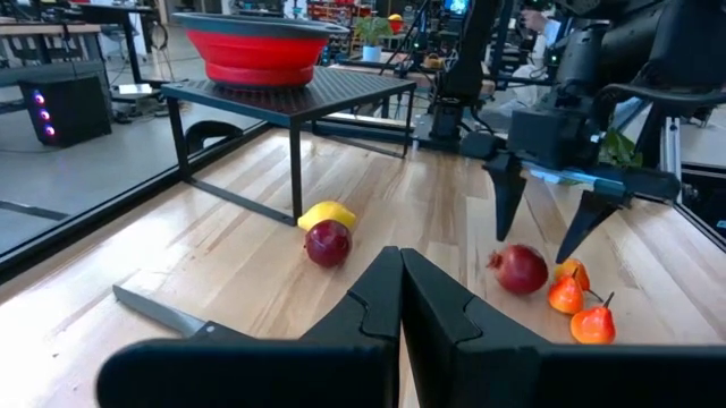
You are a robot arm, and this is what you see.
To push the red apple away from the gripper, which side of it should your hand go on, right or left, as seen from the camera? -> Right
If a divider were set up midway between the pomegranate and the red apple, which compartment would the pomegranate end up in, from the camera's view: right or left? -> Right
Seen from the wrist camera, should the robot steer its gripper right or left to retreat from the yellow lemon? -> Right
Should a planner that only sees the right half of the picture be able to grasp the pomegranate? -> Yes
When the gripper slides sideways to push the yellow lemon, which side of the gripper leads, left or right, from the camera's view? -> Left
